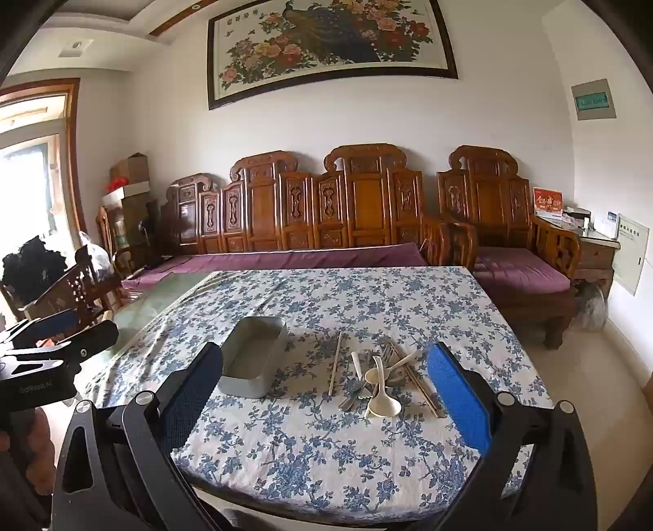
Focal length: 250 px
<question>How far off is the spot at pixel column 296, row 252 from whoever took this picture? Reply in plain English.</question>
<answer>Along the camera's viewing axis, the spot at pixel column 296, row 252 is 155.2 cm out.</answer>
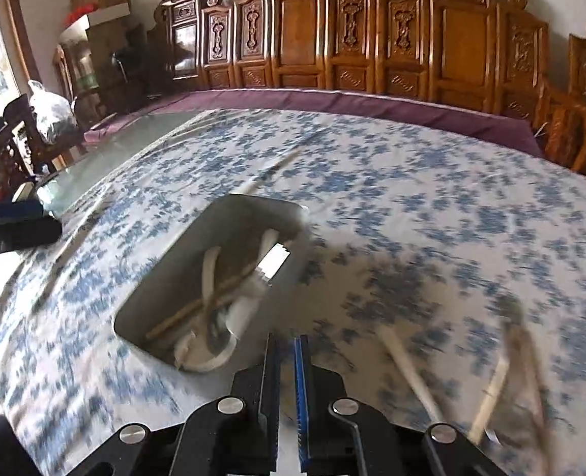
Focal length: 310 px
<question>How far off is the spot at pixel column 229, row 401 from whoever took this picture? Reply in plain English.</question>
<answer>Along the camera's viewing axis, the spot at pixel column 229, row 401 is 7.5 cm out.</answer>
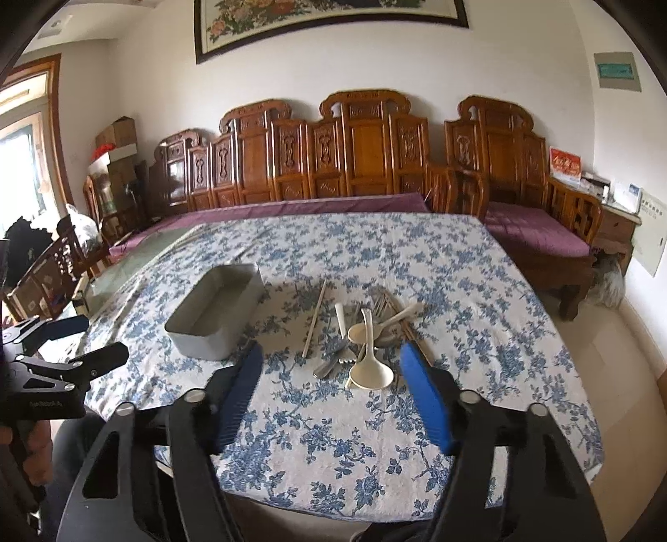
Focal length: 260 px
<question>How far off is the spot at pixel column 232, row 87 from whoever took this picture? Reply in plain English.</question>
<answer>Along the camera's viewing axis, the spot at pixel column 232, row 87 is 124.5 cm out.</answer>
